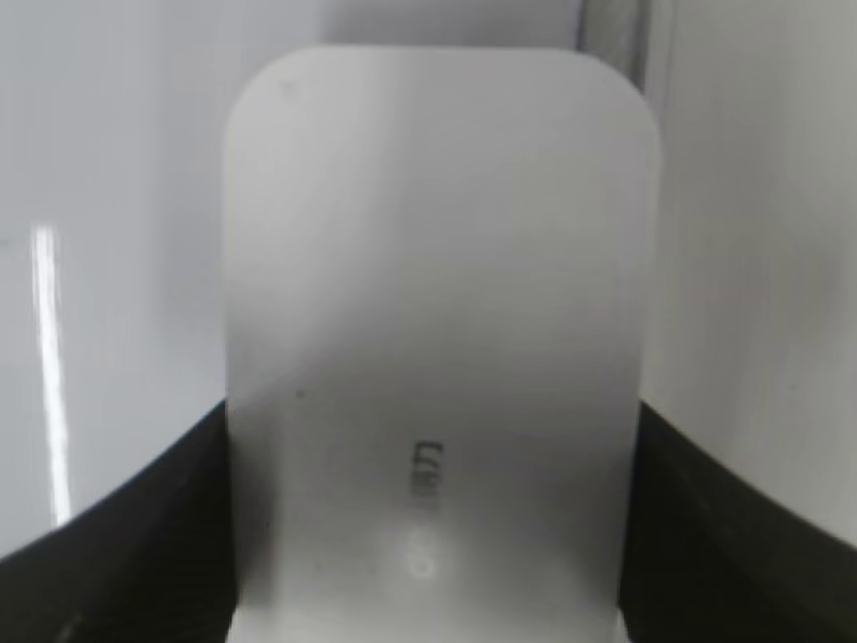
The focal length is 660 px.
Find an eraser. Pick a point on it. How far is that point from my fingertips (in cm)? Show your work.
Where the fingertips would meet: pixel (425, 434), depth ≈ 12.1 cm
Eraser: pixel (442, 269), depth ≈ 9.0 cm
Ahead = object depth - fingertip depth = 9.0 - 12.1 = -3.1 cm
Right of the fingertips ≈ 0.3 cm
Down from the fingertips ≈ -2.9 cm
Straight-line distance = sqrt(ahead^2 + right^2 + down^2) = sqrt((-3.1)^2 + 0.3^2 + (-2.9)^2) = 4.3 cm
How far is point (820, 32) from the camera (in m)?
0.140
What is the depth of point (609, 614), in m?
0.099
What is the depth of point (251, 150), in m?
0.090
